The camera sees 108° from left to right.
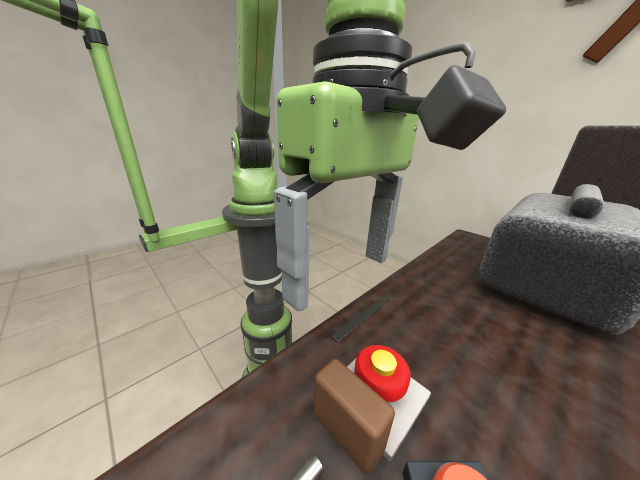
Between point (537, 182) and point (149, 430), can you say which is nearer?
point (149, 430)

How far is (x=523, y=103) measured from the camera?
1.401 metres

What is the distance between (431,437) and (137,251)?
2787 millimetres

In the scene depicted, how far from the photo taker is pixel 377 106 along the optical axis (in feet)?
0.454

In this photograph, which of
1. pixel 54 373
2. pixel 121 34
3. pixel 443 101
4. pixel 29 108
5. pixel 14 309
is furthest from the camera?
pixel 121 34

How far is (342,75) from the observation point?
13.6 cm

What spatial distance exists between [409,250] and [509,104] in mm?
1246

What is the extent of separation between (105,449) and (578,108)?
268.5 centimetres

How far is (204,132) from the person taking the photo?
8.456 feet

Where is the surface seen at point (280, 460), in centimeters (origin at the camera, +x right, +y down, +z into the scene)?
(-5.0, 28.0, 29.8)

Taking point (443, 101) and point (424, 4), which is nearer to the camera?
point (443, 101)

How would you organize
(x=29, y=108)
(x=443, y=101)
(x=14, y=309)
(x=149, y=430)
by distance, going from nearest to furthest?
(x=443, y=101) → (x=149, y=430) → (x=14, y=309) → (x=29, y=108)

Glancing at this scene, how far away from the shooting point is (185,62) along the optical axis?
227.4 centimetres

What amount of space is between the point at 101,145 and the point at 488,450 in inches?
117.10

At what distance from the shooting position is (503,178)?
1.563 metres

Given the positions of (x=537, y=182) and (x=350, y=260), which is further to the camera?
(x=350, y=260)

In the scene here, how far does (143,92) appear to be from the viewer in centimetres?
213.6

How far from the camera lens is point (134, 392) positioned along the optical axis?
3.567 ft

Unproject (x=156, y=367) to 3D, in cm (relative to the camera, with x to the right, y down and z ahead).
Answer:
(-83.7, 65.3, 120.3)

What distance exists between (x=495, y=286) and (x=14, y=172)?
10.078 ft

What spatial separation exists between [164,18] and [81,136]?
4.137 feet

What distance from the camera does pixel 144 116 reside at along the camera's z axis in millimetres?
2193

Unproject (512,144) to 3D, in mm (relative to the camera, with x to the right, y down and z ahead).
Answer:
(1217, -604, 1485)
